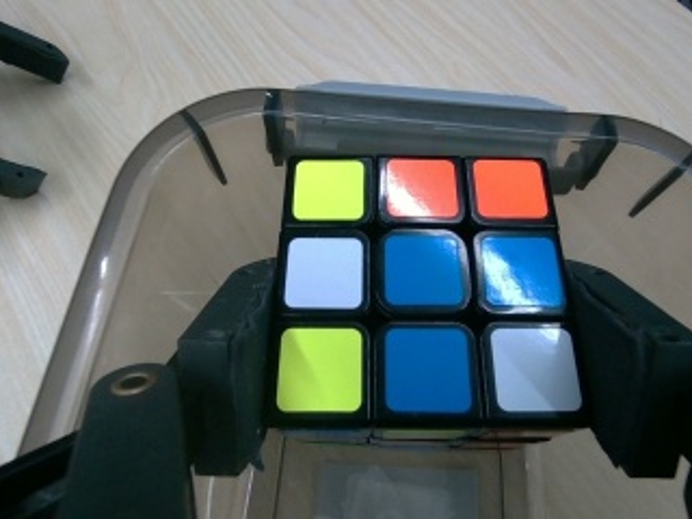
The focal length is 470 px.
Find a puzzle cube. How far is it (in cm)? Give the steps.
Position in the image: (422, 284)
Edge pixels: (277, 299), (567, 299)
Apparent span = 567 - 277 = 290 px
True span ≈ 5.5 cm
Distance from the camera = focal length * true span / apparent span = 470 * 5.5 / 290 = 8.9 cm
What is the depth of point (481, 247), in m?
0.09
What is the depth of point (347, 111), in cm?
13.1
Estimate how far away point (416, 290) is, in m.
0.09
